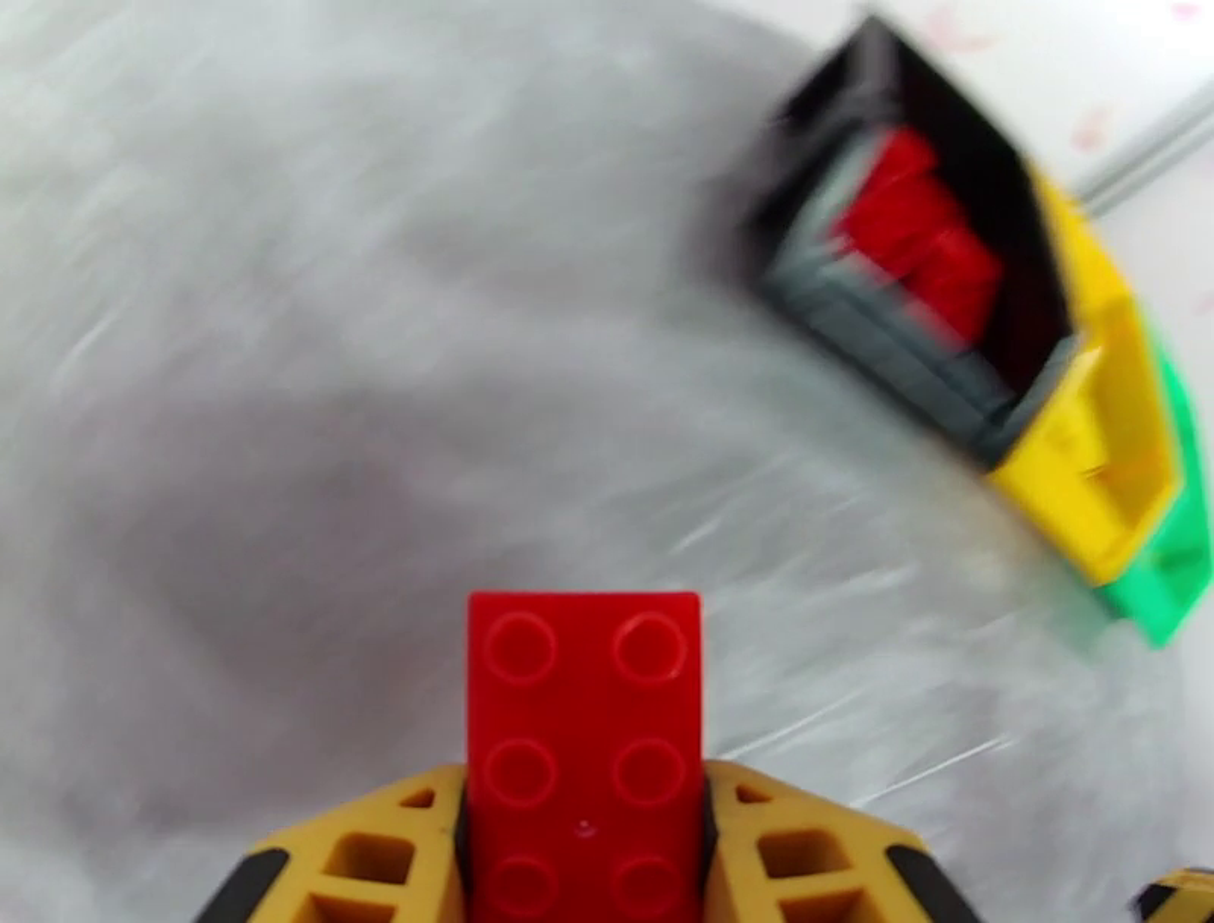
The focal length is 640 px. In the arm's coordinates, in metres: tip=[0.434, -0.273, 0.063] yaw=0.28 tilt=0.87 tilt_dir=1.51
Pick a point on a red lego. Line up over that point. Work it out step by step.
Red lego: pixel (583, 796)
Spot straight below the gripper: (605, 788)
Gap right in the picture ≈ -0.010 m
Gap up in the picture ≈ 0.002 m
Picture right, in the arm's axes = (cos(yaw), sin(yaw)) = (cos(0.28), sin(0.28)) = (0.961, 0.276)
Picture up, in the arm's axes = (-sin(yaw), cos(yaw)) = (-0.276, 0.961)
Move = gap right × picture right + gap up × picture up = -0.010 × (0.961, 0.276) + 0.002 × (-0.276, 0.961) = (-0.010, -0.001) m
Goal = tip + move = (0.434, -0.273) + (-0.010, -0.001) = (0.424, -0.274) m
Length of the move = √((-0.010)² + (-0.001)²) = 0.010 m
Lined up before moving (within 0.02 m)? 0.010 < 0.02, so yes
